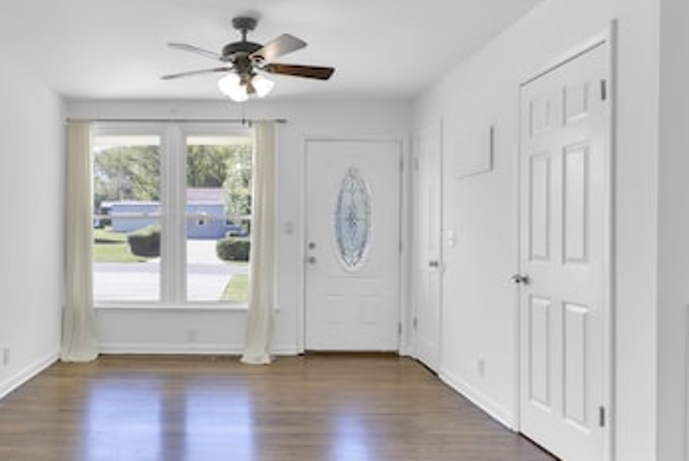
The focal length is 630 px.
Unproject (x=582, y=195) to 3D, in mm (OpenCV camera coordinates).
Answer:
(1172, -174, 3392)

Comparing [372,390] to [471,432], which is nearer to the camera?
[471,432]

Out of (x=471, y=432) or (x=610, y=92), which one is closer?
(x=610, y=92)

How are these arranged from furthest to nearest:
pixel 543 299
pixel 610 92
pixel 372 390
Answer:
1. pixel 372 390
2. pixel 543 299
3. pixel 610 92

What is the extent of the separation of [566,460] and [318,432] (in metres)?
1.37

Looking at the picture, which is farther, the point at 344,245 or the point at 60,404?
the point at 344,245

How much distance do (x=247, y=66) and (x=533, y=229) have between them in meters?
1.97

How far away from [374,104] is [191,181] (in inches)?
78.9

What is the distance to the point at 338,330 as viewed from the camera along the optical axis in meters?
6.43

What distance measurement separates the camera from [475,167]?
4797 millimetres

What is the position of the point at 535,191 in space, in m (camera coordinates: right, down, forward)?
(1.08, -0.22, 3.88)

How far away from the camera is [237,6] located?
142 inches

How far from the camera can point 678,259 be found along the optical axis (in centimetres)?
288

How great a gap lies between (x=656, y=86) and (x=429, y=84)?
3074 mm

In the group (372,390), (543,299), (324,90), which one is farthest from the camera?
(324,90)

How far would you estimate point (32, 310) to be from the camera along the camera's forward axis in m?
4.99

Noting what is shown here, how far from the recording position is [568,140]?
11.6 feet

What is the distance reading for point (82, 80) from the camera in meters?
5.16

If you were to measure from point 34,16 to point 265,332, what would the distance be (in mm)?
3535

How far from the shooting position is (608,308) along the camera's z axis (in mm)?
3141

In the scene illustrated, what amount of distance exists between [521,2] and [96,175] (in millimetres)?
4216

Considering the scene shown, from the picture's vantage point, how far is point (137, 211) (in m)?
6.11

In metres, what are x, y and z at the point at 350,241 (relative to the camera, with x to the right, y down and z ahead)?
(0.03, 0.11, 6.45)
